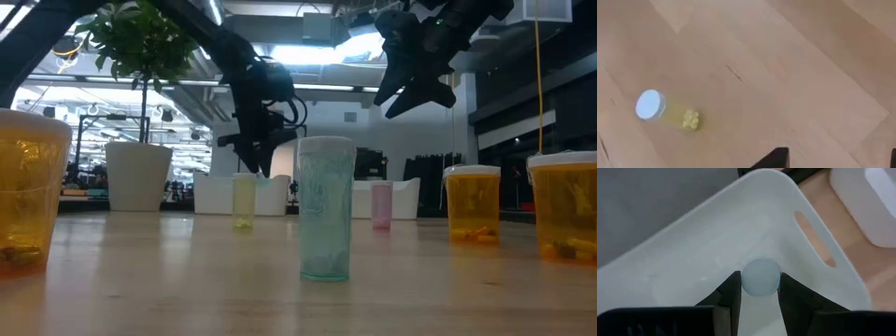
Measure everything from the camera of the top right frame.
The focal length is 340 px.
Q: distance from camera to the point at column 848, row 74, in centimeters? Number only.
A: 28.8
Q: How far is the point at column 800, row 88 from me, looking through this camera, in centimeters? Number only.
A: 30.7
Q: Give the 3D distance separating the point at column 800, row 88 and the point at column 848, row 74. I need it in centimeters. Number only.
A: 4.6
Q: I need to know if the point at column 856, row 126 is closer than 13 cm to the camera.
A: No
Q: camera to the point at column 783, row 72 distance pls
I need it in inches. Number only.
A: 12.7
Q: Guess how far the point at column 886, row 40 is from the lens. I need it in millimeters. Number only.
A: 282
